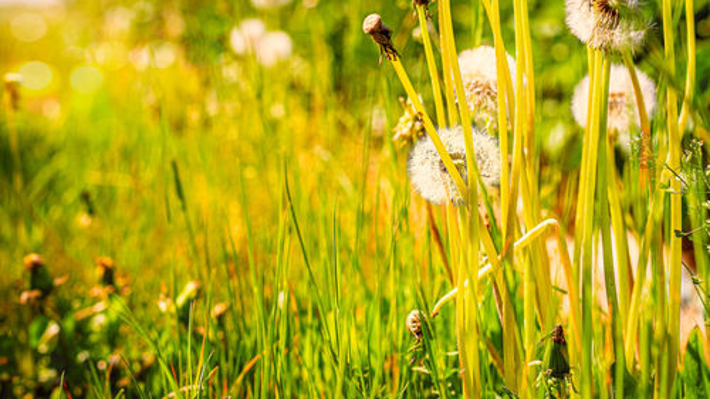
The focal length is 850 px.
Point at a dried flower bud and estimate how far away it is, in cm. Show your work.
Pixel: (379, 36)
Edge pixels: (368, 16), (394, 60)
Apparent size = √((394 − 368)² + (60 − 16)²) = 51 px
True size ≈ 2.2 cm
Depth = focal length × true size / apparent size = 850 × 2.2 / 51 = 36.7 cm
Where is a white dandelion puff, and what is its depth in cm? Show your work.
Pixel: (436, 171)
Edge pixels: (411, 179), (499, 148)
Apparent size = √((499 − 411)² + (179 − 148)²) = 93 px
True size ≈ 4.6 cm
Depth = focal length × true size / apparent size = 850 × 4.6 / 93 = 42.0 cm
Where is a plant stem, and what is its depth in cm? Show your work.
Pixel: (430, 128)
Edge pixels: (394, 57), (466, 199)
Apparent size = √((466 − 394)² + (199 − 57)²) = 159 px
True size ≈ 7.2 cm
Depth = focal length × true size / apparent size = 850 × 7.2 / 159 = 38.5 cm
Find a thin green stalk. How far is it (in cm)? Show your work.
Pixel: (643, 266)
Edge pixels: (626, 359), (663, 149)
Apparent size = √((663 − 626)² + (359 − 149)²) = 213 px
True size ≈ 10.6 cm
Depth = focal length × true size / apparent size = 850 × 10.6 / 213 = 42.3 cm
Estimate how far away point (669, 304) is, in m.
0.406
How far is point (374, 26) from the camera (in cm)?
36.1
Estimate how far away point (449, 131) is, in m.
0.422
